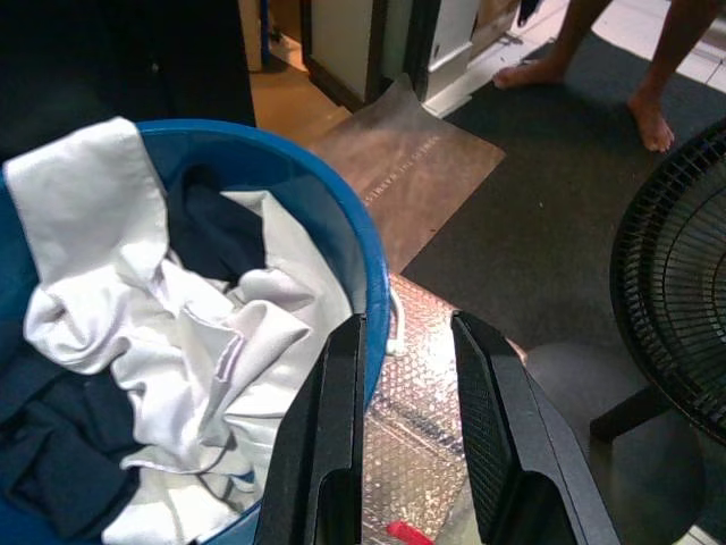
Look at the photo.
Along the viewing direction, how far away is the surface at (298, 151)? 33.3 centimeters
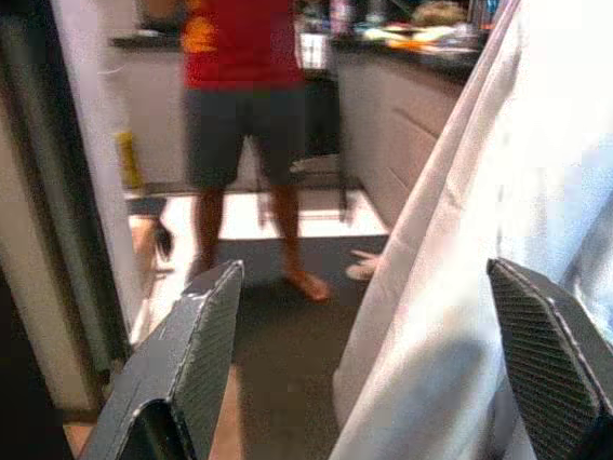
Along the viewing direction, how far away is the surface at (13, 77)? 79.6 centimeters
